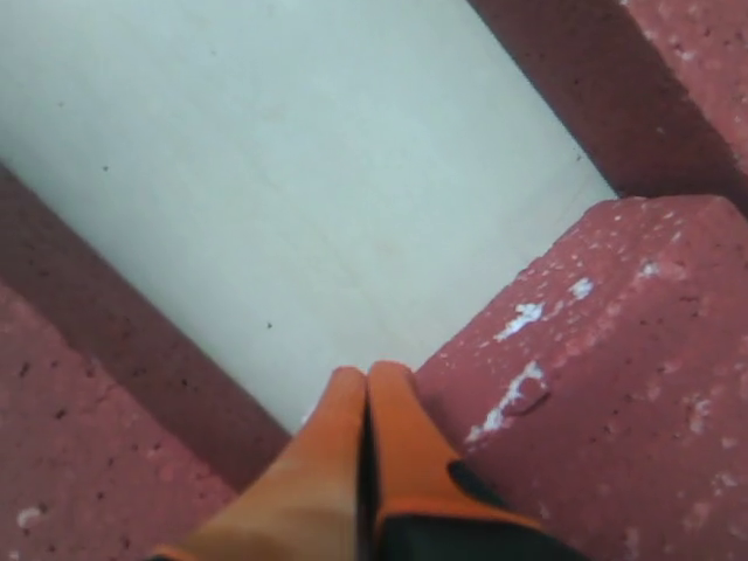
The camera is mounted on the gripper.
Report the horizontal and vertical correction that brings the gripper in line with the large brick @ (590,392). Answer in a sentence. -> Lining up the fingers on the large brick @ (590,392) means moving them 46 millimetres to the right and 2 millimetres up.
